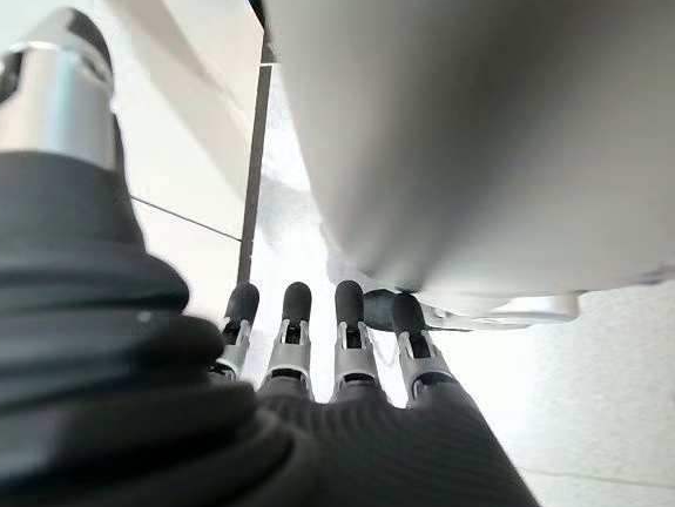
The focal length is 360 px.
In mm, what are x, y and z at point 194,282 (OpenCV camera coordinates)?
(-176, 35, 446)

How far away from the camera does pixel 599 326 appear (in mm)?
562

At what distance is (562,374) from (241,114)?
1.927 ft

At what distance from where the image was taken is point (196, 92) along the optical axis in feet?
1.450

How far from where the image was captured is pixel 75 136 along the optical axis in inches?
2.41

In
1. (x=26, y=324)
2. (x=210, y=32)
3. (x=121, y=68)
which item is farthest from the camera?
(x=210, y=32)

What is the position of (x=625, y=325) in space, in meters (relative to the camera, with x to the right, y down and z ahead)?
(0.392, 0.095, 0.561)

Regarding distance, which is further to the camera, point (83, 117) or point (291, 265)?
point (291, 265)

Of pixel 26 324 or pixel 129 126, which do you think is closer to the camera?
pixel 26 324

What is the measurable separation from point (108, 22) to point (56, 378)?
390 millimetres

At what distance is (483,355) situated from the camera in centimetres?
55.5

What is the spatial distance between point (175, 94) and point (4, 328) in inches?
17.02

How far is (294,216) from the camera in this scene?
615 millimetres

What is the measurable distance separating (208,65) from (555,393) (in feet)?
2.088

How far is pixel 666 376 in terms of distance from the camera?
543 mm

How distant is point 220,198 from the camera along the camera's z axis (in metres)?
0.496

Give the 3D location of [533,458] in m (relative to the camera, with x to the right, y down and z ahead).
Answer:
(0.248, 0.258, 0.529)

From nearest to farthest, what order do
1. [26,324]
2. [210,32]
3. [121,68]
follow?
[26,324] < [121,68] < [210,32]

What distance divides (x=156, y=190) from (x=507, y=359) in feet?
1.664

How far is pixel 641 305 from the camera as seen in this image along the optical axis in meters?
0.563

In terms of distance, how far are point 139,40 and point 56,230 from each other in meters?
0.397

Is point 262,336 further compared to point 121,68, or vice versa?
point 262,336

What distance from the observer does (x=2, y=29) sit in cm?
23.2
